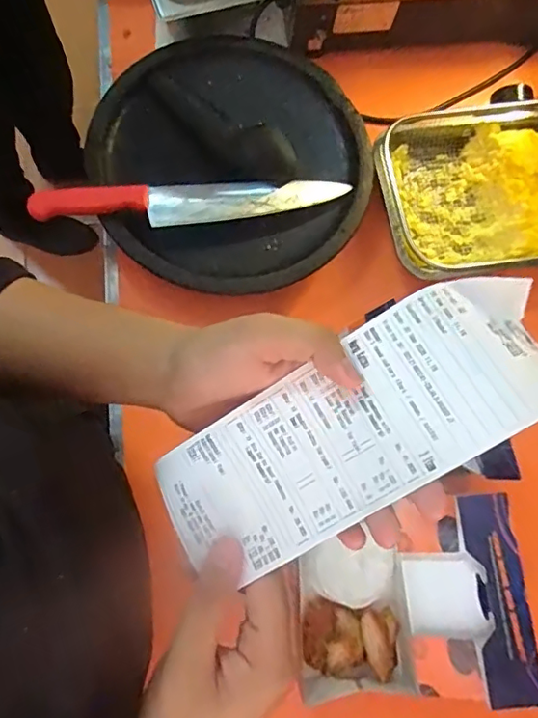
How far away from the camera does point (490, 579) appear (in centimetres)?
55.8

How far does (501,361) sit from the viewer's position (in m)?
0.27

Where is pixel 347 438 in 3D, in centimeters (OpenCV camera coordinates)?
(3.9, 3.8, 28.7)

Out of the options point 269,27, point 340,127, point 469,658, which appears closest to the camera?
point 469,658

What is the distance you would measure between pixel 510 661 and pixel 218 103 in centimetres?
66.5

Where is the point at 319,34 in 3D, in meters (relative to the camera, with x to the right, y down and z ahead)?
(0.069, -0.442, 0.701)

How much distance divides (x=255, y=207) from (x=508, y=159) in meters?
0.35

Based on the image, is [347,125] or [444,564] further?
[347,125]

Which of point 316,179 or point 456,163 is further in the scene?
point 456,163

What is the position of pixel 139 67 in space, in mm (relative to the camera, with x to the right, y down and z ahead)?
(-165, -370, 649)

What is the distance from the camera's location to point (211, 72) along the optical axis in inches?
26.35

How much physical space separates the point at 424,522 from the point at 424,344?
1.198 ft

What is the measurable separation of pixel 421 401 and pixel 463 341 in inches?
1.40

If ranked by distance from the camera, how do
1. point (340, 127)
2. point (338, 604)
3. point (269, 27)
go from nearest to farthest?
1. point (338, 604)
2. point (340, 127)
3. point (269, 27)

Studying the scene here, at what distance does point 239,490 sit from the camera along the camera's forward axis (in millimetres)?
302

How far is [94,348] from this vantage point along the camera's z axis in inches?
12.49

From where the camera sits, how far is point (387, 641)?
0.61 meters

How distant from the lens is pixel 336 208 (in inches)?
25.81

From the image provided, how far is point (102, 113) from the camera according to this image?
624mm

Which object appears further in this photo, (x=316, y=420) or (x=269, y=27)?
(x=269, y=27)

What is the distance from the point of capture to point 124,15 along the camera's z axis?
74.1 cm

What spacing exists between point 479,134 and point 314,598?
60.4cm

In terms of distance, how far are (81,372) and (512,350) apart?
0.23 metres
